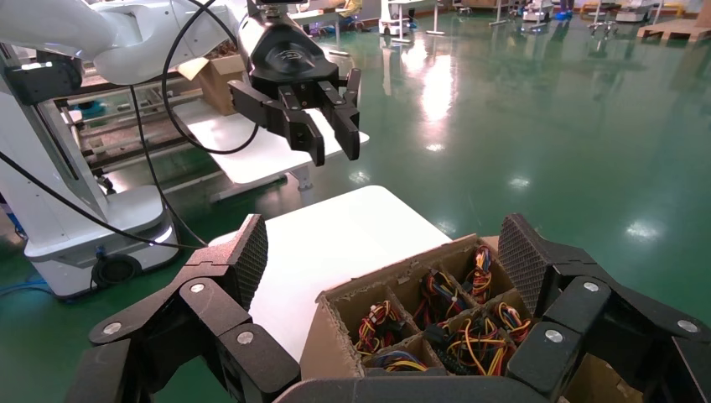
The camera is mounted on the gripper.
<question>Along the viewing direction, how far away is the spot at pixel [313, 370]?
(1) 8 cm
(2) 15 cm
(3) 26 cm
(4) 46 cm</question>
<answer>(4)</answer>
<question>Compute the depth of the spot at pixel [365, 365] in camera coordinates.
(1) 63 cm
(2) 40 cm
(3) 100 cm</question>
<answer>(2)</answer>
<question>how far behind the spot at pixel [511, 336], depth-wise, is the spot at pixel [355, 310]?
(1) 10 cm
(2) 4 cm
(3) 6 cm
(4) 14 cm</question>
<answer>(3)</answer>
